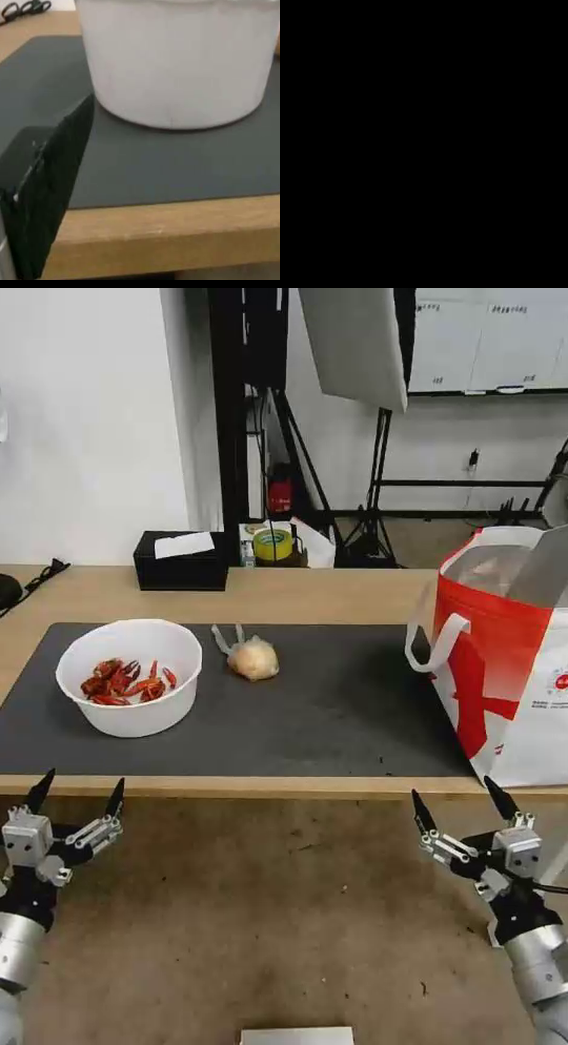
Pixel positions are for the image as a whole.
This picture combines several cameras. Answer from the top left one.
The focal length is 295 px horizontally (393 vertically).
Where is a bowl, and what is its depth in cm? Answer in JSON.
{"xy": [177, 45], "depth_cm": 23.4}
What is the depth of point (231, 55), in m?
0.251
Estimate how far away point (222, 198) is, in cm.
20.7
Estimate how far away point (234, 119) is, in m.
0.289
